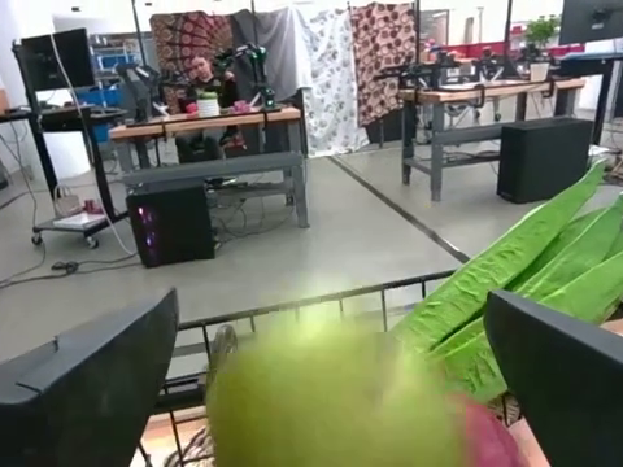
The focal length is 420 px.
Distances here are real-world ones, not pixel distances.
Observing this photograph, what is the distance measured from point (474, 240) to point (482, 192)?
978 mm

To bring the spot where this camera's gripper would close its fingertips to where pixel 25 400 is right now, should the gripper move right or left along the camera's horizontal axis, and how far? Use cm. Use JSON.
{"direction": "left", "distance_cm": 4.6}

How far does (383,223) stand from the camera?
10.157 ft

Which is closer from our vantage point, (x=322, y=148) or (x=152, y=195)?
(x=152, y=195)

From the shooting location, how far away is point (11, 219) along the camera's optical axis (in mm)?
3807

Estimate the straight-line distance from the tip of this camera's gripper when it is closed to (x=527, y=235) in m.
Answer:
0.224

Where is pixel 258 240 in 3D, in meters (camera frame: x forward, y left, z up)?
(2.993, 0.375, -0.050)

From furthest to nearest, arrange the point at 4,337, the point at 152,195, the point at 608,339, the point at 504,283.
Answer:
the point at 152,195, the point at 4,337, the point at 504,283, the point at 608,339

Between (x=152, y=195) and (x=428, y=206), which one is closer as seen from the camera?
(x=152, y=195)

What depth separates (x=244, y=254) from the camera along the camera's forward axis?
9.164ft

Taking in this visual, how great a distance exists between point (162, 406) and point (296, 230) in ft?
9.134

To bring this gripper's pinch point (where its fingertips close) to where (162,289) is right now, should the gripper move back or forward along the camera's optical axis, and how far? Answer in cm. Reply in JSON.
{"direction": "forward", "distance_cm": 228.6}

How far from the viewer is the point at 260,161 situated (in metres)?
3.192

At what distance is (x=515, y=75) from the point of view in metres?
3.484

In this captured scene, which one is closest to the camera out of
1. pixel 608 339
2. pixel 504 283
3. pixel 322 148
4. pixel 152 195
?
pixel 608 339

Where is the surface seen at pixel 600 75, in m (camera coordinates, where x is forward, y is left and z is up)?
(3.614, -2.462, 1.346)

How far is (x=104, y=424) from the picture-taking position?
72mm

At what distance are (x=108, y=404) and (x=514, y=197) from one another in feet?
11.329

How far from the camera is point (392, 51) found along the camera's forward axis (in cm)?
427.8

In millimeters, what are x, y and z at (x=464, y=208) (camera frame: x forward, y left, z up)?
(3226, -1160, 193)

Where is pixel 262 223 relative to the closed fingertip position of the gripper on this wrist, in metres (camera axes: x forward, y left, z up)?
(3.198, 0.391, 0.097)

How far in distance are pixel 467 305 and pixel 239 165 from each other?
3010 mm

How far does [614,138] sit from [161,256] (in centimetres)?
396.0

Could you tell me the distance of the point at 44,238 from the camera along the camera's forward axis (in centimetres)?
333.9

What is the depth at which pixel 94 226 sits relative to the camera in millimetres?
3324

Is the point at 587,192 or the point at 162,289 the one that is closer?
the point at 587,192

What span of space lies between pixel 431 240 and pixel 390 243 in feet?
0.889
